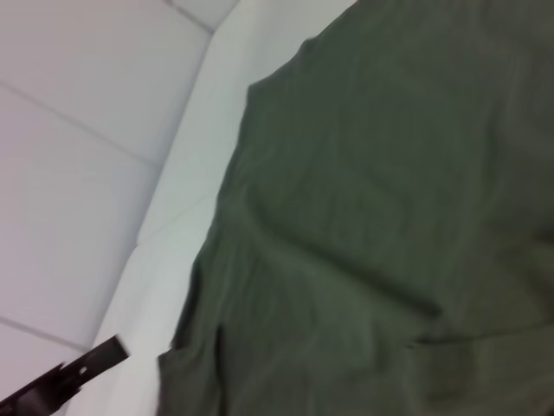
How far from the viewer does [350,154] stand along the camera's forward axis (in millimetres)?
445

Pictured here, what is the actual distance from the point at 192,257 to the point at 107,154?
45.7 centimetres

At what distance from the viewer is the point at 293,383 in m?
0.363

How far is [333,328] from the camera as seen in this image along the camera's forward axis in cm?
35.2

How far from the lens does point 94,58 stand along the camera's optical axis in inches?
42.33

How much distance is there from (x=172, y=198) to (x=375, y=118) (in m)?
0.529

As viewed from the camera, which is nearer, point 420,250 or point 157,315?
point 420,250

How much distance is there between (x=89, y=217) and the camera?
3.194ft

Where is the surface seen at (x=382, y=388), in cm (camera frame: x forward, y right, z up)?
(29.2, 5.6, -9.9)

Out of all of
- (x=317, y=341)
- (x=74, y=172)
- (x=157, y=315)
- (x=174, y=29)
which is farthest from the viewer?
(x=174, y=29)

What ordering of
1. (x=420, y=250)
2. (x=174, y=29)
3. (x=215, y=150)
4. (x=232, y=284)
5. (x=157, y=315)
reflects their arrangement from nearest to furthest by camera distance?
(x=420, y=250), (x=232, y=284), (x=157, y=315), (x=215, y=150), (x=174, y=29)

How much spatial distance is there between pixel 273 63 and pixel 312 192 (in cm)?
34.6

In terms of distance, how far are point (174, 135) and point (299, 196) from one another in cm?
69.9

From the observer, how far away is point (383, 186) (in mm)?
381

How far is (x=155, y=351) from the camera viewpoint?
0.626 metres

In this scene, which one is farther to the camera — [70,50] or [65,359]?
[70,50]

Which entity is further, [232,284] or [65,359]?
[65,359]

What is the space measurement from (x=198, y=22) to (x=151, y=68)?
18.6 cm

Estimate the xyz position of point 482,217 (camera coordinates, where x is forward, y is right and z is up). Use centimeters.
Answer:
(28.9, 11.0, -0.4)

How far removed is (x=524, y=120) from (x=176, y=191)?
2.212 feet

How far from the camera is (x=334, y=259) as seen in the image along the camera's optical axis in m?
0.388

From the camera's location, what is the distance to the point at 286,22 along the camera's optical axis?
79.8 centimetres

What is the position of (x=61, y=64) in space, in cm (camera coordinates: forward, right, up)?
(103.3, -42.8, 28.5)
